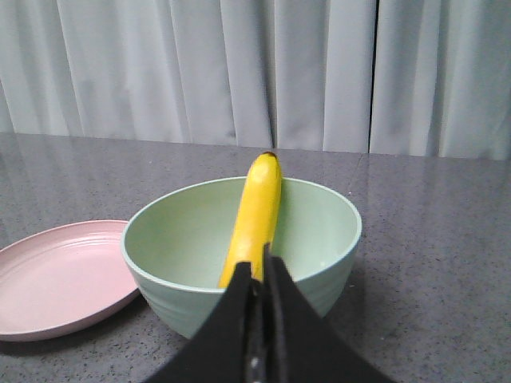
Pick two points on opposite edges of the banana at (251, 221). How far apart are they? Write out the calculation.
Actual span ≈ 3.9 cm
Endpoints: (236, 217), (275, 227)
Span in the image = √((275 − 236)² + (227 − 217)²) = 40 px
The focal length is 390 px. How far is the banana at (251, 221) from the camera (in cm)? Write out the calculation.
Depth = focal length × actual span ÷ span in the image = 390 × 3.9 ÷ 40 = 38.0 cm
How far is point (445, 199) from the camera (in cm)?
56.8
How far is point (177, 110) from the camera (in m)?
0.897
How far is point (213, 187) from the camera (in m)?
0.420
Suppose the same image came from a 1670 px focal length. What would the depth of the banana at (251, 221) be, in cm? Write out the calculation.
Depth = focal length × actual span ÷ span in the image = 1670 × 3.9 ÷ 40 = 162.8 cm
